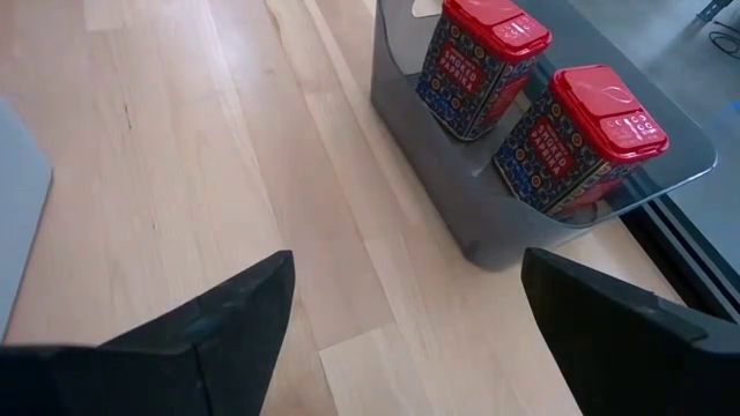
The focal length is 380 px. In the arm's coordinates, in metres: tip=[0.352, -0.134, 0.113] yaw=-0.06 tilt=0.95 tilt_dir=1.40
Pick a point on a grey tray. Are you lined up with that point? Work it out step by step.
Grey tray: pixel (497, 225)
Spot straight below the gripper: (355, 358)
Gap right in the picture ~ 0.067 m
Gap up in the picture ~ 0.057 m
Picture right, in the arm's axes = (cos(yaw), sin(yaw)) = (cos(-0.06), sin(-0.06)) = (0.998, -0.060)
Picture up, in the arm's axes = (-sin(yaw), cos(yaw)) = (0.060, 0.998)
Move = gap right * picture right + gap up * picture up = 0.067 * (0.998, -0.060) + 0.057 * (0.060, 0.998) = (0.070, 0.053) m
Goal = tip + move = (0.352, -0.134) + (0.070, 0.053) = (0.422, -0.081) m
Distance to move = sqrt(0.070**2 + 0.053**2) = 0.088 m
Lined up (within 0.02 m)? 0.088 >= 0.02, so no
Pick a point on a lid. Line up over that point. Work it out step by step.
Lid: pixel (628, 138)
Spot straight below the gripper: (355, 358)
Gap right in the picture ~ 0.132 m
Gap up in the picture ~ 0.096 m
Picture right, in the arm's axes = (cos(yaw), sin(yaw)) = (cos(-0.06), sin(-0.06)) = (0.998, -0.060)
Picture up, in the arm's axes = (-sin(yaw), cos(yaw)) = (0.060, 0.998)
Move = gap right * picture right + gap up * picture up = 0.132 * (0.998, -0.060) + 0.096 * (0.060, 0.998) = (0.137, 0.088) m
Goal = tip + move = (0.352, -0.134) + (0.137, 0.088) = (0.489, -0.046) m
Distance to move = sqrt(0.137**2 + 0.088**2) = 0.163 m
Lined up before moving (within 0.02 m)? 0.163 >= 0.02, so no
